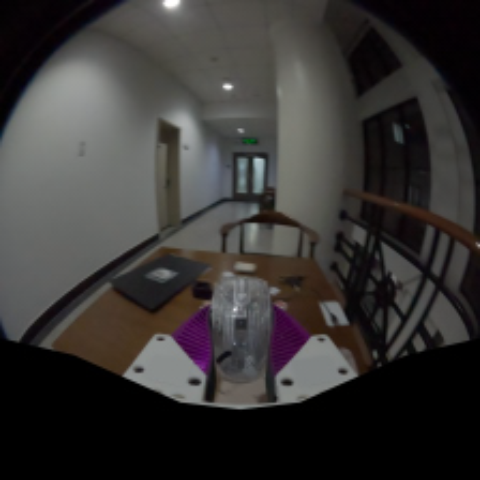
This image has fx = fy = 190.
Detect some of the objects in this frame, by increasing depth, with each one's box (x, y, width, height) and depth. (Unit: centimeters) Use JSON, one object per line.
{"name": "white card", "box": [319, 302, 30, 26], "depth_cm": 45.8}
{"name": "small black box", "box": [193, 281, 19, 19], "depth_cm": 50.1}
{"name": "black laptop", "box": [111, 255, 99, 56], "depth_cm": 53.5}
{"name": "small white box", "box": [234, 261, 23, 11], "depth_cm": 67.2}
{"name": "wooden chair", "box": [221, 210, 98, 47], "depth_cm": 144.3}
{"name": "glass double door", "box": [234, 152, 34, 49], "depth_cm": 644.9}

